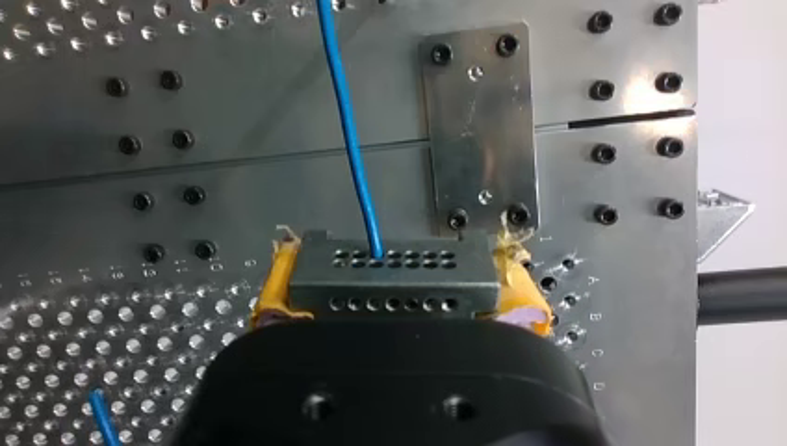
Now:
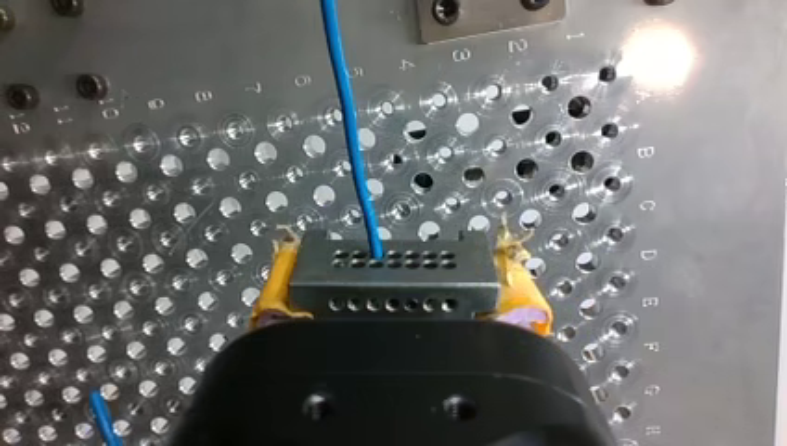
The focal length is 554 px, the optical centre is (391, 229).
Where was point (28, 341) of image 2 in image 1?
[134, 422]
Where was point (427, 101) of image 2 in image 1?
hidden
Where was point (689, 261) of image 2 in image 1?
[628, 392]
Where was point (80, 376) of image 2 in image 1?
out of view
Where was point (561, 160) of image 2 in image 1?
hidden
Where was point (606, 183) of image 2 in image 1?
[568, 333]
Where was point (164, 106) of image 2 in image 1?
[254, 264]
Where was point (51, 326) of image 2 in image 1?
[153, 412]
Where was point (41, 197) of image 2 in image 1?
[158, 321]
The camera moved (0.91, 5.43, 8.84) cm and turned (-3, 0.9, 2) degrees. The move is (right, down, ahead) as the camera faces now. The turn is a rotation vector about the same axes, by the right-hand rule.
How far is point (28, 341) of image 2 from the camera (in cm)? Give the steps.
Same point in image 1: (134, 422)
Lens distortion: small
With the camera's turn undone = (134, 422) rotated by (3, -0.9, -2) degrees = (134, 400)
Shift in x = 134 - 28 = 106 px
Pixels from centre = 134 - 391 = -257 px
Depth = (focal length · move right - pixels from centre · move ahead) / shift = (554 · 0.91 - (-257) · 8.84) / 106 = (504.14 - (-2271.88)) / 106 = 2776.02 / 106 = 26.2 cm
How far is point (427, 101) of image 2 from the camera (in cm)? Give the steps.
Same point in image 1: hidden, so can't triangulate
Estimated depth ≈ 21.0 cm
